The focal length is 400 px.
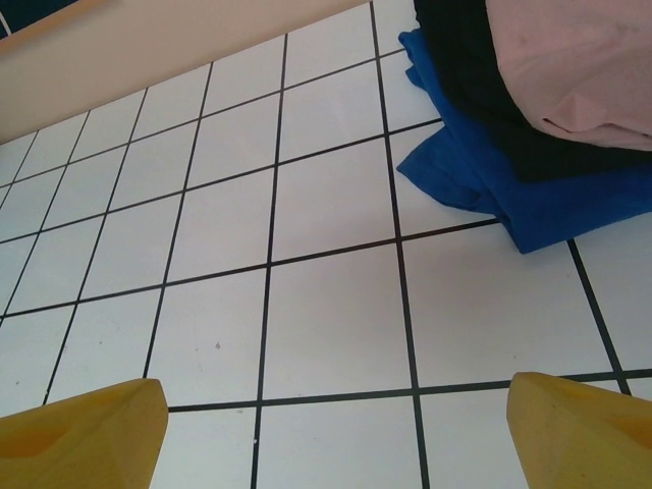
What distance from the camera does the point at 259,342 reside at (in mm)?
278

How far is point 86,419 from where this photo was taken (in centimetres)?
7.1

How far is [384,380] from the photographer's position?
0.235 metres

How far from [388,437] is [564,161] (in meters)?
0.181

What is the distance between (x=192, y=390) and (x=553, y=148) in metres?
0.274

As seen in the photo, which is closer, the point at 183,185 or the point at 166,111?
the point at 183,185

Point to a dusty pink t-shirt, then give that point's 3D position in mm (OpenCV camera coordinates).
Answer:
(581, 71), at (132, -92, 206)

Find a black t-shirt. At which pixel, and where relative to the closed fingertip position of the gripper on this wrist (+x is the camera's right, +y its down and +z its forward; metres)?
[469,92], offset (0.095, -0.141, 0.179)

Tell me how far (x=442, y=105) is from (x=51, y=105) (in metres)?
0.531

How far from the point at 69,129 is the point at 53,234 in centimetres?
18.8

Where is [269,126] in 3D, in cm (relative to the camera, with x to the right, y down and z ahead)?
(-5.4, -11.7, 38.6)

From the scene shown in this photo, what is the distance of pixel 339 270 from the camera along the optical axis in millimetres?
282

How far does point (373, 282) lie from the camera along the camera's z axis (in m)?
0.268

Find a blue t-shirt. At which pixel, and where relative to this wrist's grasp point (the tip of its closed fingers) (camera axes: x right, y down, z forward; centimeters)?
(530, 209), offset (11.4, -5.7, 13.5)

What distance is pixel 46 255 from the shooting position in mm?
422

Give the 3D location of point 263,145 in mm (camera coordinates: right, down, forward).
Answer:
(-58, -97, 376)

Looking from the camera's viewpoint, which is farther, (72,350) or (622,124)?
(72,350)

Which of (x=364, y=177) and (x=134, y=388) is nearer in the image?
(x=134, y=388)

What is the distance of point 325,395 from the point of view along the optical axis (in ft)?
0.798

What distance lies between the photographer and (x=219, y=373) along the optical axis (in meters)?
0.277
